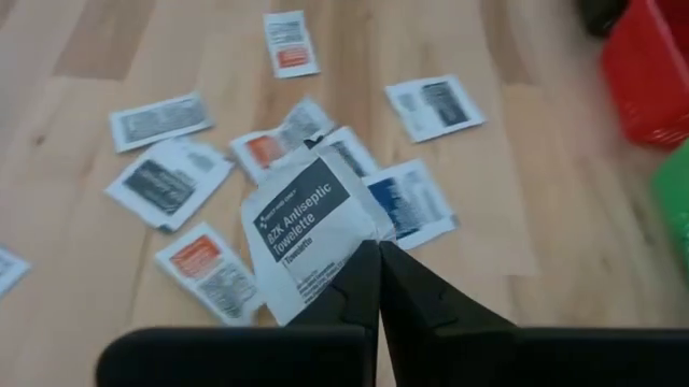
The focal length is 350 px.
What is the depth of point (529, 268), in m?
0.203
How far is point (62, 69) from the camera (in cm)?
22.7
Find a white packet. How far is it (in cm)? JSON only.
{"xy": [197, 259], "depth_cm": 18.3}
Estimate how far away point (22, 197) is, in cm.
18.7
